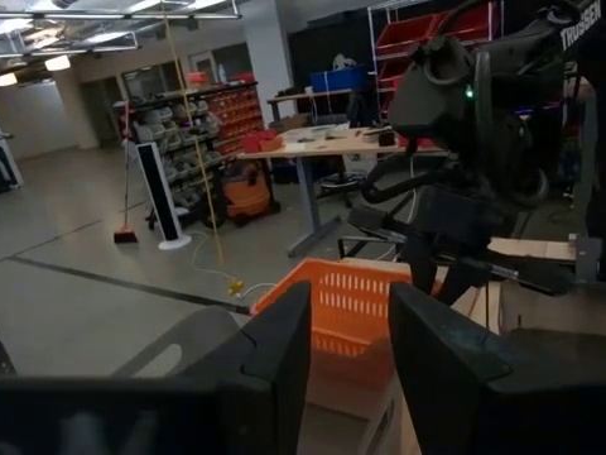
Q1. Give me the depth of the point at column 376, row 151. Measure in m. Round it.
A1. 2.41 metres

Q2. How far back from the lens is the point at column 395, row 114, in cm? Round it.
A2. 30 centimetres

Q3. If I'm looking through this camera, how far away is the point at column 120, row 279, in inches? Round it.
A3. 124 inches

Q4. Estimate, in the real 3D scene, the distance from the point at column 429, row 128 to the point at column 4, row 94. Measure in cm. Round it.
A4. 704 centimetres

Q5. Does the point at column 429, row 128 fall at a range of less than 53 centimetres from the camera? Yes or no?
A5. Yes

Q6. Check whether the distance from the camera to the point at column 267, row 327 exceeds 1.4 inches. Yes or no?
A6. Yes

